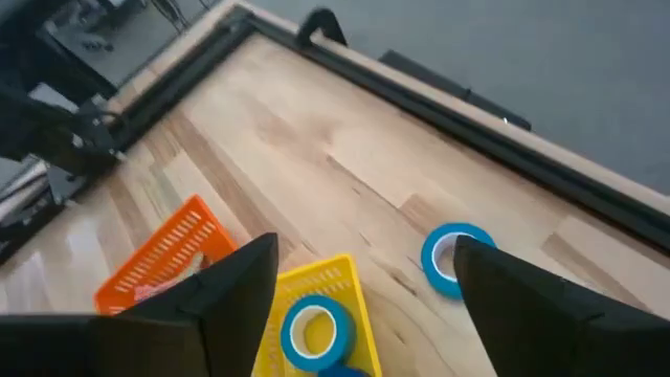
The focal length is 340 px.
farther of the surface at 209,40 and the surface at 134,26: the surface at 134,26
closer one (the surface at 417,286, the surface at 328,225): the surface at 417,286
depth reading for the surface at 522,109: 1260 mm
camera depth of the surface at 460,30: 1536 mm
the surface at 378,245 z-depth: 331 mm
